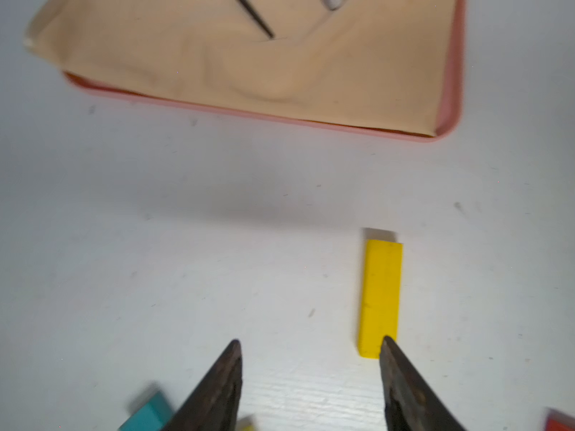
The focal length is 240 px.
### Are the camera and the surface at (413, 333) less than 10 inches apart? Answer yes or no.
Yes

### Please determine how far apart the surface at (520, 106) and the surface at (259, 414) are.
roughly 14.3 inches

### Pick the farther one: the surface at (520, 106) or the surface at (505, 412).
That's the surface at (520, 106).

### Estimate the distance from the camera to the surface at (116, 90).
It's roughly 9.4 inches from the lens.

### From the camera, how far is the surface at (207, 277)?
Approximately 8.7 inches.

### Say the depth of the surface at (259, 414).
8.1 inches.

